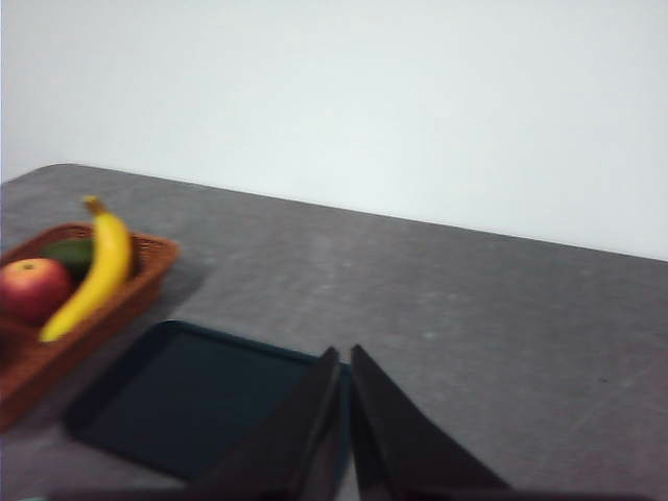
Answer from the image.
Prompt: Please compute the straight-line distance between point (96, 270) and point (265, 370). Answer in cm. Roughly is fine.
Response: 23 cm

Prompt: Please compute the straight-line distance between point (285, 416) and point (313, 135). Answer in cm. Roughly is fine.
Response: 73 cm

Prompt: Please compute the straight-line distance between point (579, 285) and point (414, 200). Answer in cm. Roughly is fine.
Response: 27 cm

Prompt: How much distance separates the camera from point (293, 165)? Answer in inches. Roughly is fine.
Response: 32 in

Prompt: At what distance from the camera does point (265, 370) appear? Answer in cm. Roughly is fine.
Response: 50 cm

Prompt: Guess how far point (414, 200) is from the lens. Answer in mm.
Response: 776 mm

